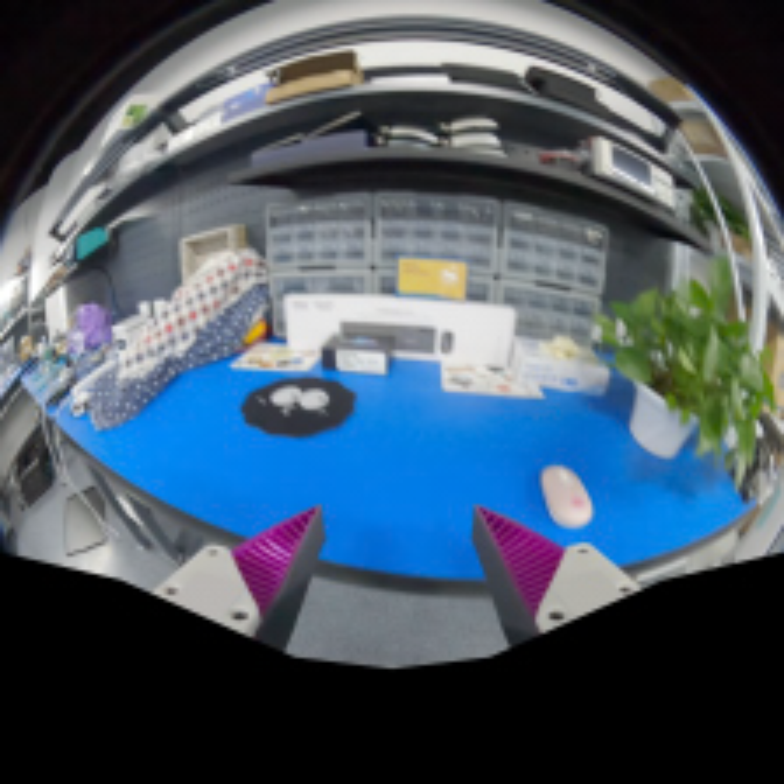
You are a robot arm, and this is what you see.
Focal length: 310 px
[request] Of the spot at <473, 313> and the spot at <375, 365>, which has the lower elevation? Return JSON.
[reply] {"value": "spot at <375, 365>"}
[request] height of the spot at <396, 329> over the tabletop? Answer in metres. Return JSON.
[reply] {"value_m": 0.073}
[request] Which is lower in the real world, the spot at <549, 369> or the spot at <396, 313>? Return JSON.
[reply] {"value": "spot at <549, 369>"}
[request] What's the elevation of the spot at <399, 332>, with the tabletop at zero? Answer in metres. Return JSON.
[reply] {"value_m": 0.066}
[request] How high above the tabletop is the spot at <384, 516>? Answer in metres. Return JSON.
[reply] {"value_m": 0.000}
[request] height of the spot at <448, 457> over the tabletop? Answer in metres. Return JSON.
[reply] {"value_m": 0.000}
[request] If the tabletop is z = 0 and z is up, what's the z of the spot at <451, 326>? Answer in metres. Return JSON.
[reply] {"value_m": 0.090}
